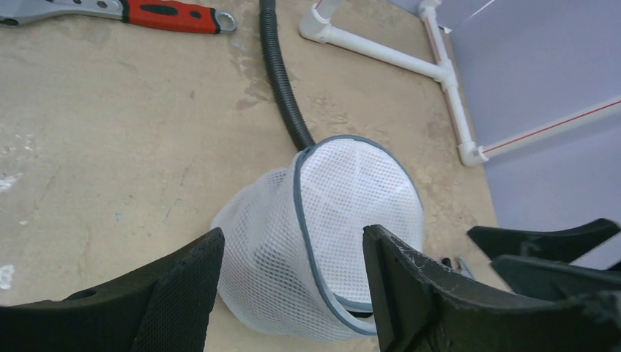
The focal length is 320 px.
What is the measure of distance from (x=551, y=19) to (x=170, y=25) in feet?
2.415

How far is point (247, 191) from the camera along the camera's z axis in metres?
0.298

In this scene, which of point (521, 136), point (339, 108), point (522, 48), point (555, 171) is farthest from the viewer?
point (522, 48)

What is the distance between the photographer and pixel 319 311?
0.236 metres

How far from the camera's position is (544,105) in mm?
644

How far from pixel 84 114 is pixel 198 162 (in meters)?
0.113

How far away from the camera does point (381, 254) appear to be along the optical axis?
0.126m

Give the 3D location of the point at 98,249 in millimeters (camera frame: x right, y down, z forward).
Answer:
(-190, 62, 273)

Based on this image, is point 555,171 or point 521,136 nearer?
point 521,136

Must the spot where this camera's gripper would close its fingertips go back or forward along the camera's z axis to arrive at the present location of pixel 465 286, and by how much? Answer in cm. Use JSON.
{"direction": "back", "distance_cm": 7.0}

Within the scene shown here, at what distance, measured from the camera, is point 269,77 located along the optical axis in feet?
1.370

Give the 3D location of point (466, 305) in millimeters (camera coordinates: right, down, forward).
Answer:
(29, 24, 60)

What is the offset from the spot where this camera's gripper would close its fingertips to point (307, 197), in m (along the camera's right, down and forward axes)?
(0.001, -0.009, 0.123)

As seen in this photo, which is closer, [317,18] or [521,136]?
[317,18]

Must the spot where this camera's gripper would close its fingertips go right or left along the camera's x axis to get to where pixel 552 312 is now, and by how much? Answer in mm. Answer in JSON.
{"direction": "right", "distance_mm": 40}

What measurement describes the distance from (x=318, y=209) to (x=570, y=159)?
59.2cm

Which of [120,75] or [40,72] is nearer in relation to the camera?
[40,72]

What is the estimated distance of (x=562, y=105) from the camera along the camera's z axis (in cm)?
62.0

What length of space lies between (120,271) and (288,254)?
0.162m

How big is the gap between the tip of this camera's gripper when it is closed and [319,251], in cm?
13.0

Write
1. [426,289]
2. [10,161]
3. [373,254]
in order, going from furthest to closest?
[10,161], [373,254], [426,289]

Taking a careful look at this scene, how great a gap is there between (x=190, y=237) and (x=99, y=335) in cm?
27.2

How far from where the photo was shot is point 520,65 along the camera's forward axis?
0.691m

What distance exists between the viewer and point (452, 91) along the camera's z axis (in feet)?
2.212

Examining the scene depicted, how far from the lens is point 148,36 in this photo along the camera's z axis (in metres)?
0.353

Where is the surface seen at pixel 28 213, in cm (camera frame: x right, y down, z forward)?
(-23.4, 2.8, 25.4)

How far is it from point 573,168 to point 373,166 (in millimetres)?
521
